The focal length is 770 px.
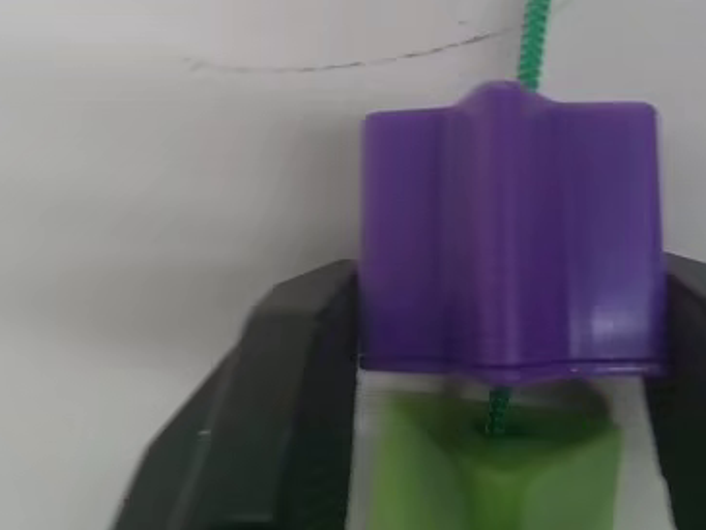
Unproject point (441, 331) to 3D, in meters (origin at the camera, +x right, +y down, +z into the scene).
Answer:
(0.010, 0.007, 0.083)

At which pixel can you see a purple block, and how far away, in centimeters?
[511,235], 7.7 centimeters

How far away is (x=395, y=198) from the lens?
88mm

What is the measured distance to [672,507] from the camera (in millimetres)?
80

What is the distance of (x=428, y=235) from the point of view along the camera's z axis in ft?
0.283

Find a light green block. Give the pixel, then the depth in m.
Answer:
(492,523), 0.085 m

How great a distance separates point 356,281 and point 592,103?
34 millimetres

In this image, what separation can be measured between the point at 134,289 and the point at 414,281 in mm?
47

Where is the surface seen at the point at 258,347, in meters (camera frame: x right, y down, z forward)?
(-0.009, 0.008, 0.073)

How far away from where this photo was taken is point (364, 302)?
8.7cm

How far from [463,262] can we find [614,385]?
0.035 m

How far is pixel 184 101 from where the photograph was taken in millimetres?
112

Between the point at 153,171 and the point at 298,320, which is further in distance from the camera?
the point at 153,171

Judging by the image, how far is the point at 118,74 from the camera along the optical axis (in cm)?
11.4

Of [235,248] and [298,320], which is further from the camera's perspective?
[235,248]

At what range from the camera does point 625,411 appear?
0.101 metres

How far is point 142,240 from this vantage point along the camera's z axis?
11.3cm

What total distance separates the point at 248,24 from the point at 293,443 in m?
0.068
